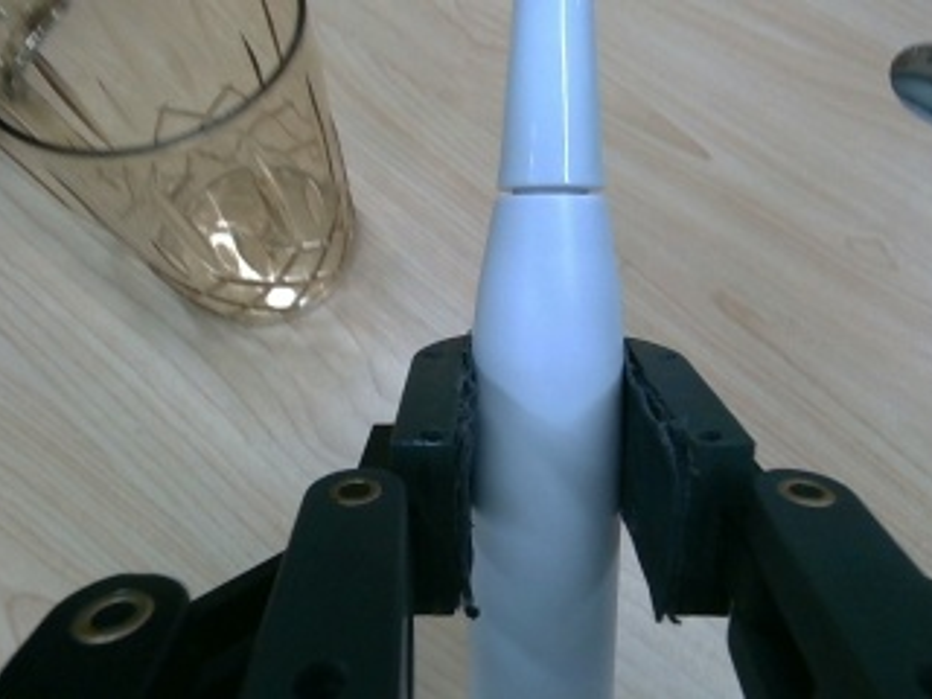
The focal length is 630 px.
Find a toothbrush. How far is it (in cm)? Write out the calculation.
Location: (546, 336)
Endpoints: (473, 348), (621, 350)
Size in the image = sqrt((621 - 473)**2 + (350 - 348)**2) = 148 px
Actual size ~ 2.2 cm
Depth = focal length * actual size / size in the image = 630 * 2.2 / 148 = 9.4 cm
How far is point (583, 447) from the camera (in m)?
0.093
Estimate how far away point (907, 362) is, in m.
0.233
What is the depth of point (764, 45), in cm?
28.0
